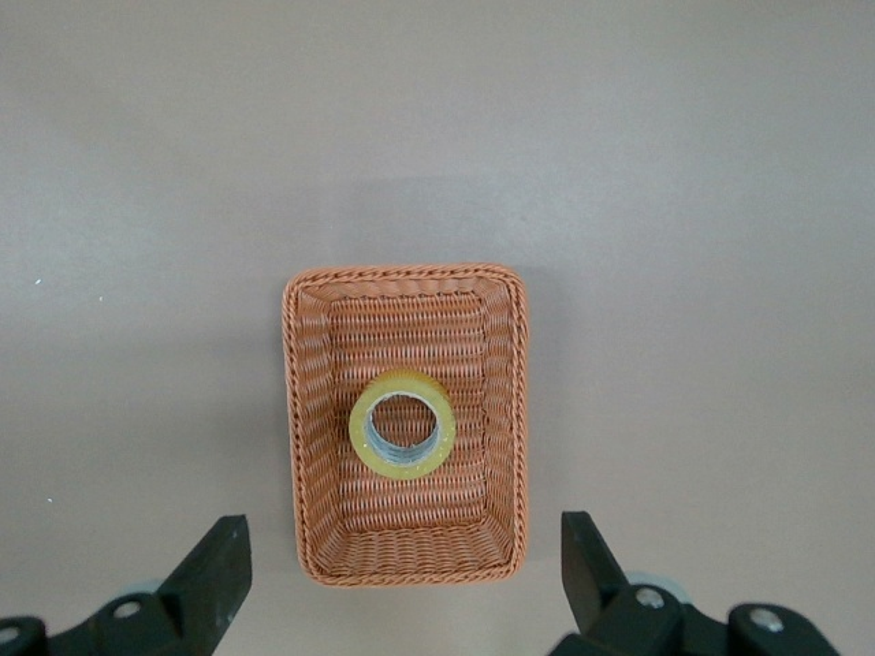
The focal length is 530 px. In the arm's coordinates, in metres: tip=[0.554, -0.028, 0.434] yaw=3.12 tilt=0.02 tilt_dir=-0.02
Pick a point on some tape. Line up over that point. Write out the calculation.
Tape: pixel (393, 461)
Going straight down, the gripper lands at: (434, 340)
Gap right in the image ≈ -0.044 m
Gap up in the image ≈ -0.126 m
Image right, in the arm's axes = (cos(yaw), sin(yaw)) = (cos(3.12), sin(3.12)) = (-1.000, 0.022)
Image up, in the arm's axes = (-sin(yaw), cos(yaw)) = (-0.022, -1.000)
Move = gap right * image right + gap up * image up = -0.044 * (-1.000, 0.022) + (-0.126) * (-0.022, -1.000) = (0.047, 0.125) m
New position = tip + move = (0.554, -0.028) + (0.047, 0.125) = (0.601, 0.097) m
Length of the move = sqrt(0.047^2 + 0.125^2) = 0.134 m
Lined up to begin with (within 0.02 m)? 0.134 >= 0.02, so no
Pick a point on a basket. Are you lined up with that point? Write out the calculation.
Basket: pixel (447, 321)
Going straight down, the gripper lands at: (434, 340)
Gap right in the image ≈ 0.015 m
Gap up in the image ≈ 0.019 m
Image right, in the arm's axes = (cos(yaw), sin(yaw)) = (cos(3.12), sin(3.12)) = (-1.000, 0.022)
Image up, in the arm's axes = (-sin(yaw), cos(yaw)) = (-0.022, -1.000)
Move = gap right * image right + gap up * image up = 0.015 * (-1.000, 0.022) + 0.019 * (-0.022, -1.000) = (-0.015, -0.019) m
New position = tip + move = (0.554, -0.028) + (-0.015, -0.019) = (0.539, -0.047) m
Length of the move = sqrt((-0.015)^2 + (-0.019)^2) = 0.024 m
Lined up (within 0.02 m)? 0.024 >= 0.02, so no
